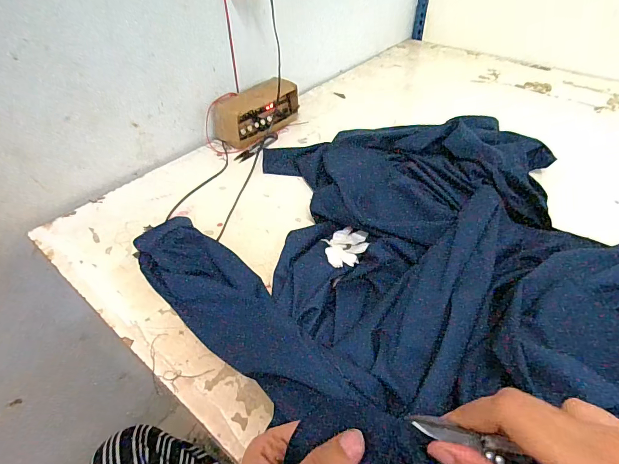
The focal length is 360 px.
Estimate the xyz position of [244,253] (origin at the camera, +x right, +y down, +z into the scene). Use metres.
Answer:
(-0.095, 0.032, 0.535)

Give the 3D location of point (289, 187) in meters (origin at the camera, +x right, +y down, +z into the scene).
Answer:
(-0.035, -0.078, 0.642)

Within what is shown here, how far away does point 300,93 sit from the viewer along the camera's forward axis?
917 mm

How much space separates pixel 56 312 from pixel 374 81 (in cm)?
90.4

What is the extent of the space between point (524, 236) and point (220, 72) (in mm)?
601

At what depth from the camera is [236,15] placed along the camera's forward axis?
2.304ft

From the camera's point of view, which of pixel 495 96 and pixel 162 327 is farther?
pixel 495 96

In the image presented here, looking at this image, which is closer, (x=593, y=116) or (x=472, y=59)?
(x=593, y=116)

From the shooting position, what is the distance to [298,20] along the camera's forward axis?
0.857m

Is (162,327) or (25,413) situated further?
(25,413)

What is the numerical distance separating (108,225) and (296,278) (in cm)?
32.0

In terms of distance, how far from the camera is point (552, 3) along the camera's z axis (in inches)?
39.72

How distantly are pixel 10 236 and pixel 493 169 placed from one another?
0.763m

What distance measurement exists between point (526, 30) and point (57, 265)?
1310 millimetres

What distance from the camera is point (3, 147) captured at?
0.504 metres

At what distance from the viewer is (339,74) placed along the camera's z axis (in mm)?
1008

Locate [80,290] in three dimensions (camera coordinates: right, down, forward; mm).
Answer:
(-309, 79, 491)

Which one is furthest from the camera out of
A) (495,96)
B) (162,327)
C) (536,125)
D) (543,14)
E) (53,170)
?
(543,14)

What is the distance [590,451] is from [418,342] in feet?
0.764

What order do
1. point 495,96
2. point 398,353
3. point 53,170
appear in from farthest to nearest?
point 495,96
point 53,170
point 398,353

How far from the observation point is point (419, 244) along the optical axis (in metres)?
0.493

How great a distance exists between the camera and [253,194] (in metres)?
0.629

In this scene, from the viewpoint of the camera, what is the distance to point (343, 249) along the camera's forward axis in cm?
51.7
